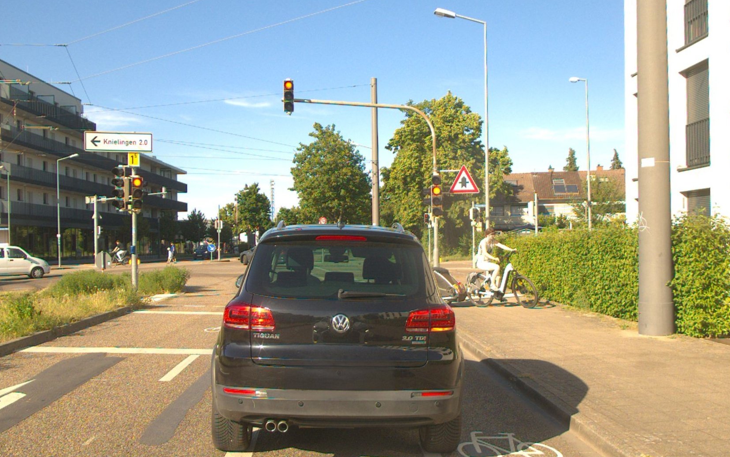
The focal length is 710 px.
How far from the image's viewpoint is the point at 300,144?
6889cm

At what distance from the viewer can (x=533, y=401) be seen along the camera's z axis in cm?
713

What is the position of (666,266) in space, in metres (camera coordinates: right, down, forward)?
(4.53, 0.54, 10.77)

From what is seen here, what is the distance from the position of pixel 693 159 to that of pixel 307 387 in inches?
630

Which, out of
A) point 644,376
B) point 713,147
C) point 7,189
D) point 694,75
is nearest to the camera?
point 644,376

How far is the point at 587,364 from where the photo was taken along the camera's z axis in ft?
27.9

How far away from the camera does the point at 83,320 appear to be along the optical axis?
41.4 feet

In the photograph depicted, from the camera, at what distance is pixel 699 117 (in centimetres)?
1740

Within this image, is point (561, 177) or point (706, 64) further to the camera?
point (561, 177)

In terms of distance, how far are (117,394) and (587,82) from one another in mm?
28827

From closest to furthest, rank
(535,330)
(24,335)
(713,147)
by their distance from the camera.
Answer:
1. (24,335)
2. (535,330)
3. (713,147)

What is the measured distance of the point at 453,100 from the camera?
2025 inches

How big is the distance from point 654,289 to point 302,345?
7837 mm

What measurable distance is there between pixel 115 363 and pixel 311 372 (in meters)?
5.48

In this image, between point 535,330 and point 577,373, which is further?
point 535,330

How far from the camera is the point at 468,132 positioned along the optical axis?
166 feet

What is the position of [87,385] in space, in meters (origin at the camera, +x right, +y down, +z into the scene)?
(-2.97, 1.60, 7.54)

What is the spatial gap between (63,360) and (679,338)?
854 cm

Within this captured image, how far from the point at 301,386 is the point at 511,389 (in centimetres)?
380

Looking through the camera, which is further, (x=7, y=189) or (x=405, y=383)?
(x=7, y=189)

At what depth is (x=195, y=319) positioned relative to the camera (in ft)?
46.5

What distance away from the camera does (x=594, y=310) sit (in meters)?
14.4

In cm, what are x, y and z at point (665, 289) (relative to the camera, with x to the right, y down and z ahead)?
(454, 88, 1080)
